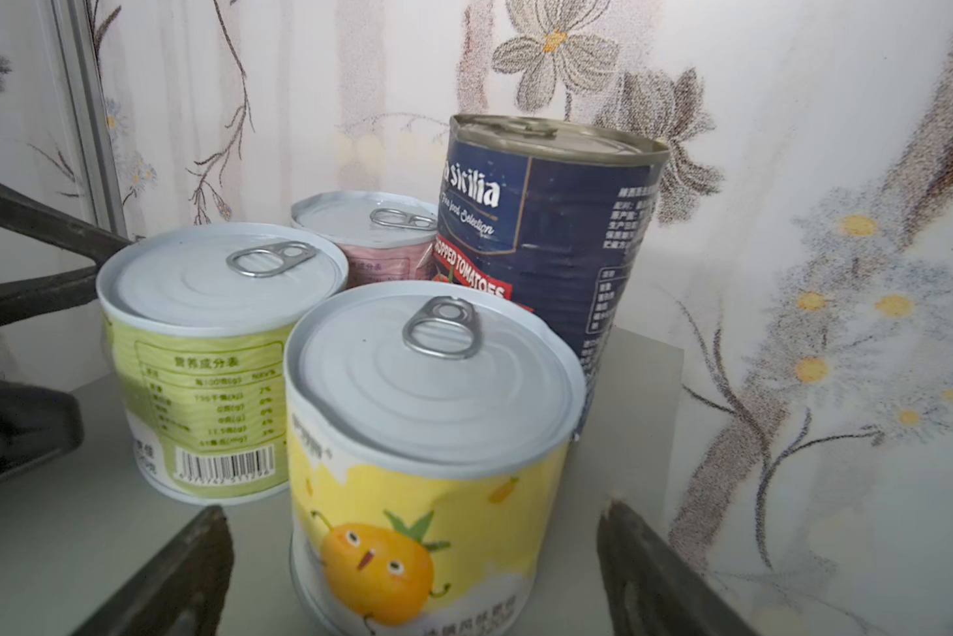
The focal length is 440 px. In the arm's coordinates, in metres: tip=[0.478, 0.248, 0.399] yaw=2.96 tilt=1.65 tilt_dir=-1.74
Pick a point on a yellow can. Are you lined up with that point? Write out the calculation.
Yellow can: at (433, 381)
Spot straight below the gripper: (409, 533)
Offset right in the picture ≈ 0.004 m
Offset up in the picture ≈ 0.022 m
Picture right, in the arm's axes = (cos(yaw), sin(yaw)) = (cos(2.96), sin(2.96)) = (-0.984, 0.181)
Picture up, in the arm's axes = (-sin(yaw), cos(yaw)) = (-0.181, -0.984)
Move = offset right * picture right + offset up * picture up = 0.004 * (-0.984, 0.181) + 0.022 * (-0.181, -0.984) = (-0.008, -0.021) m
Goal = tip + move = (0.478, 0.248) + (-0.008, -0.021) = (0.470, 0.227) m
Length of the move = sqrt((-0.008)^2 + (-0.021)^2) = 0.022 m
Lined up (within 0.02 m)? 0.022 >= 0.02, so no
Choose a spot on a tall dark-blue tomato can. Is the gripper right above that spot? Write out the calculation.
Tall dark-blue tomato can: at (546, 188)
Spot straight below the gripper: (409, 533)
Offset right in the picture ≈ 0.033 m
Offset up in the picture ≈ 0.054 m
Picture right, in the arm's axes = (cos(yaw), sin(yaw)) = (cos(2.96), sin(2.96)) = (-0.984, 0.181)
Picture up, in the arm's axes = (-sin(yaw), cos(yaw)) = (-0.181, -0.984)
Move = offset right * picture right + offset up * picture up = 0.033 * (-0.984, 0.181) + 0.054 * (-0.181, -0.984) = (-0.042, -0.047) m
Goal = tip + move = (0.478, 0.248) + (-0.042, -0.047) = (0.436, 0.201) m
Length of the move = sqrt((-0.042)^2 + (-0.047)^2) = 0.063 m
Lined up (within 0.02 m)? 0.063 >= 0.02, so no
